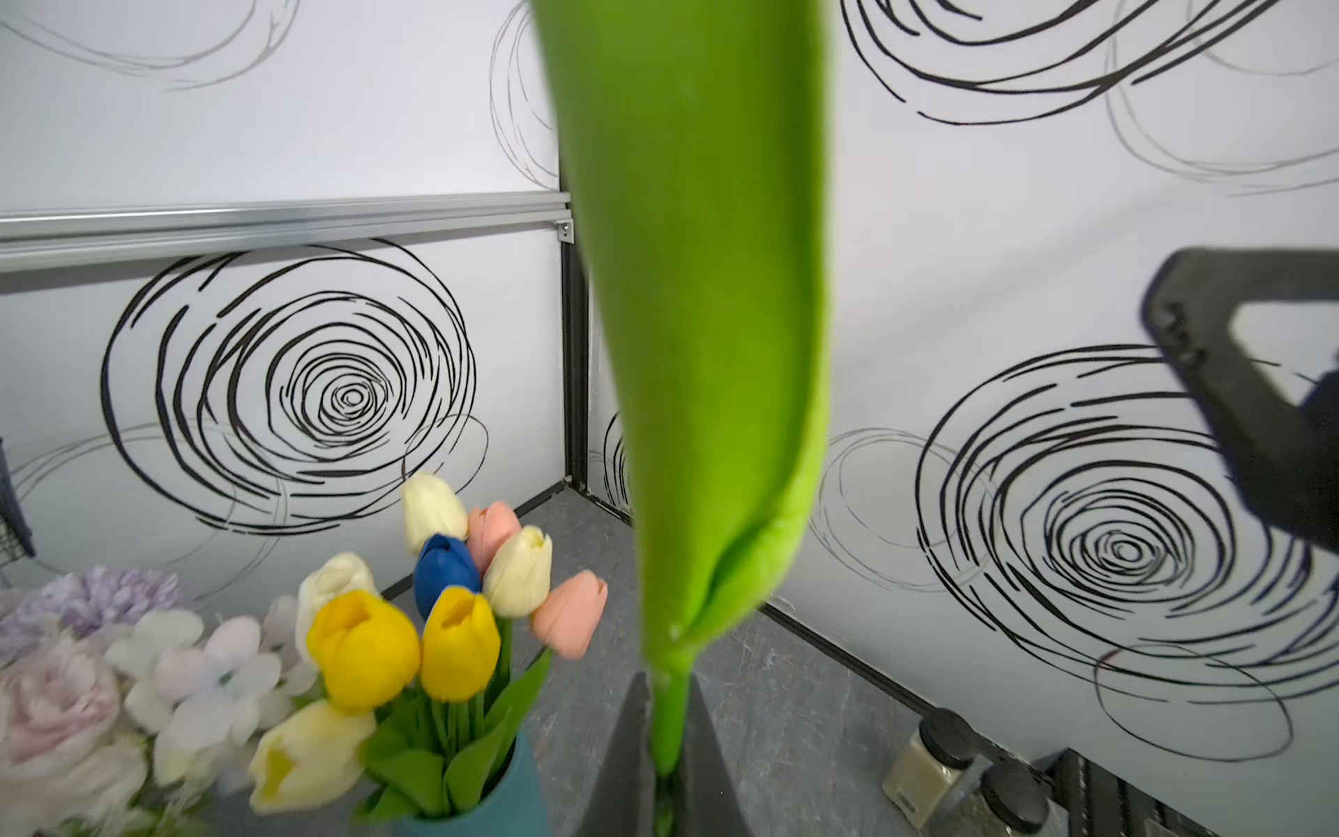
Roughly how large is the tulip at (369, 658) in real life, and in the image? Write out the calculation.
True size ≈ 4.2 cm
Edge pixels: (344, 594), (387, 701)
Size in the image = √((387 − 344)² + (701 − 594)²) = 115 px
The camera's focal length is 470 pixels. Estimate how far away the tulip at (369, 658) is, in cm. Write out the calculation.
Distance from the camera = focal length × true size / size in the image = 470 × 4.2 / 115 = 17.2 cm
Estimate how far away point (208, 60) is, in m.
0.347
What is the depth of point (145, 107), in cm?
33.1
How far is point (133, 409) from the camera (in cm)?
38.3
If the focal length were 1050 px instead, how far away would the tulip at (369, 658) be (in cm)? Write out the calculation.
Distance from the camera = focal length × true size / size in the image = 1050 × 4.2 / 115 = 38.3 cm
